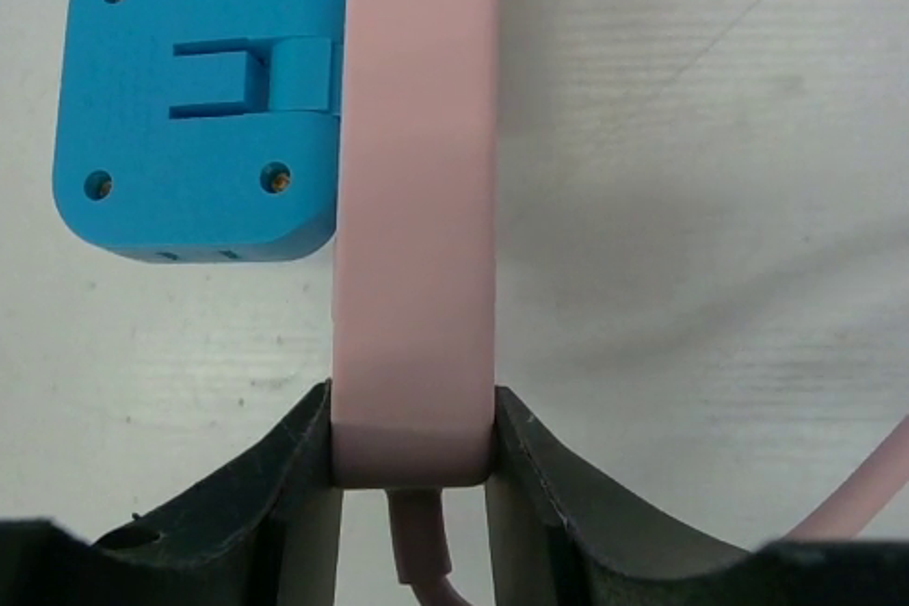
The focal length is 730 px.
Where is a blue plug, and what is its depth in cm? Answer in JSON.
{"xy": [197, 125], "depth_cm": 12.9}
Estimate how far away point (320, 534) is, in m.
0.12
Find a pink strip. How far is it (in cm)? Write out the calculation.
Position in the image: (413, 298)
Edges: (343, 172), (493, 173)
Size in the image = sqrt((493 - 343)^2 + (173 - 172)^2) = 150 px
True size: about 2.5 cm
Distance = focal length * true size / size in the image = 730 * 2.5 / 150 = 12.2 cm
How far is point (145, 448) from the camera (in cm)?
25.4
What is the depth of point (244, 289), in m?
0.23
